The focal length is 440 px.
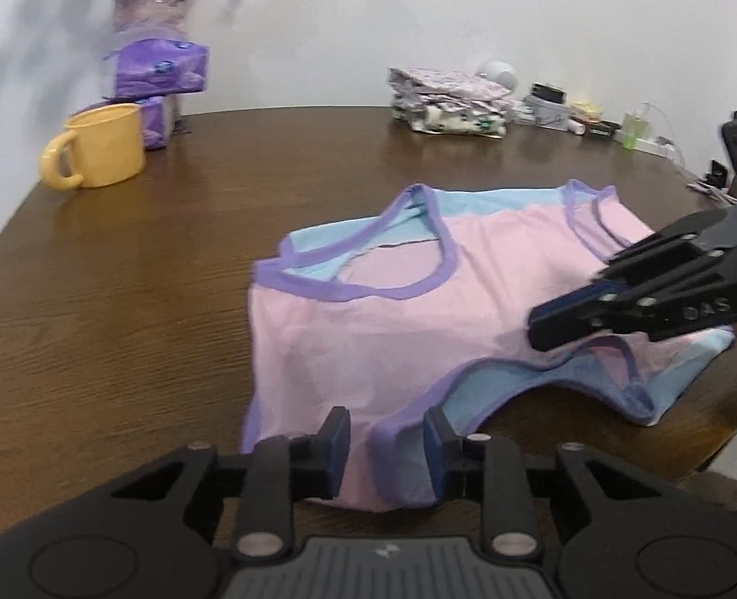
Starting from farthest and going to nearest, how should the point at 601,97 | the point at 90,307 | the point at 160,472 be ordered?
the point at 601,97 → the point at 90,307 → the point at 160,472

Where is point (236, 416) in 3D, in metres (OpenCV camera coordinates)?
(-0.067, 0.058, 0.206)

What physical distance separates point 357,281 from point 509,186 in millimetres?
307

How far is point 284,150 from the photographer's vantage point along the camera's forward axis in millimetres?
528

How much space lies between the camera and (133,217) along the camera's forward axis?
361 millimetres

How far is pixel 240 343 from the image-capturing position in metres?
0.247

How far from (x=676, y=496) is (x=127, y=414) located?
0.230 meters

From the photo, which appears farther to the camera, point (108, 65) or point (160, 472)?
point (108, 65)

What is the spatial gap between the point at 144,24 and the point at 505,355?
66.2cm

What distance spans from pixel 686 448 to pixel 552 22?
999mm

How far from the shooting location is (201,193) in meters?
0.409

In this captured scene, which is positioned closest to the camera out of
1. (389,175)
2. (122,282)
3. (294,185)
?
(122,282)

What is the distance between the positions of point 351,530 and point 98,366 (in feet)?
0.564

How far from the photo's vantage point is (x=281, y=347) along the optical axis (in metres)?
0.235

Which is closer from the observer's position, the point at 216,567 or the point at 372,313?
the point at 216,567

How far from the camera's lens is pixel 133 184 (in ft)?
1.393

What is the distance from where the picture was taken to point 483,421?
0.685 ft

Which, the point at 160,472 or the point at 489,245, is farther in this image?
the point at 489,245

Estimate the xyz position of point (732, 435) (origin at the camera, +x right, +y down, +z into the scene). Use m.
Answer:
(0.259, 0.095, 0.215)

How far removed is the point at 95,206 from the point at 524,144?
26.69 inches

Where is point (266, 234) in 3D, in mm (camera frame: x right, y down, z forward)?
(-85, -55, 352)

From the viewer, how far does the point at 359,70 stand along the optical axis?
775mm

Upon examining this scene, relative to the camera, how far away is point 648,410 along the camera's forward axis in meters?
0.224
